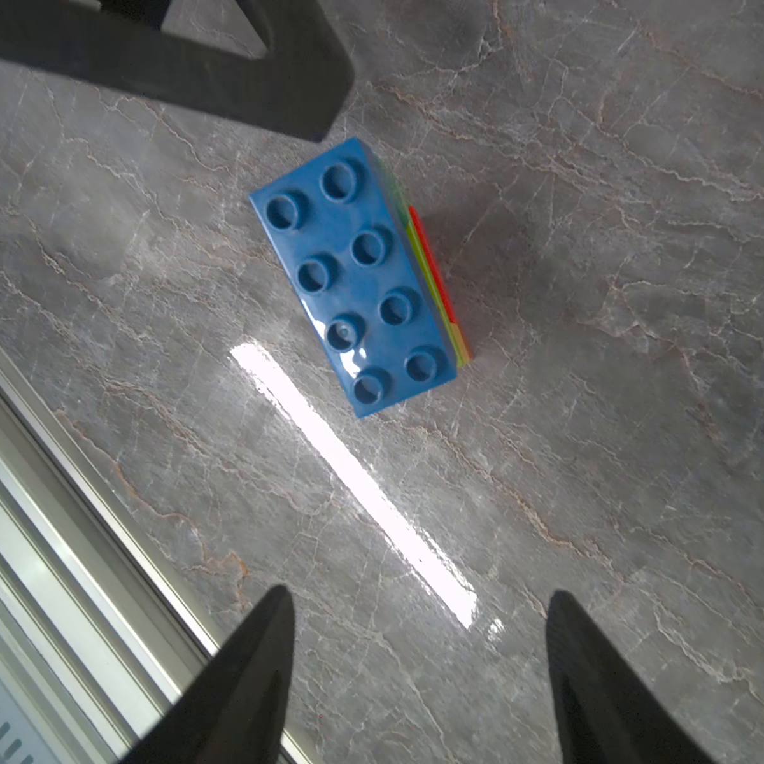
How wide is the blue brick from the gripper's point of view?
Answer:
3.1 centimeters
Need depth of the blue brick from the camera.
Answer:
10.6 centimeters
